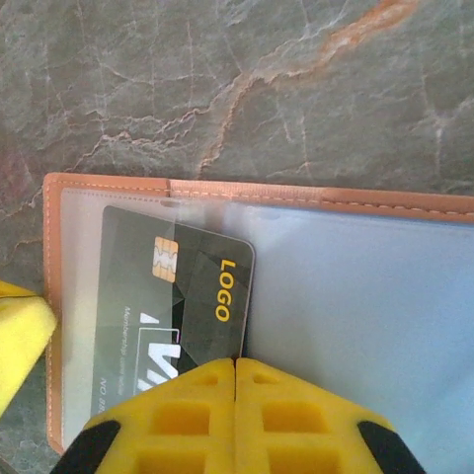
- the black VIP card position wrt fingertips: left 2 cm, up 2 cm, forward 2 cm
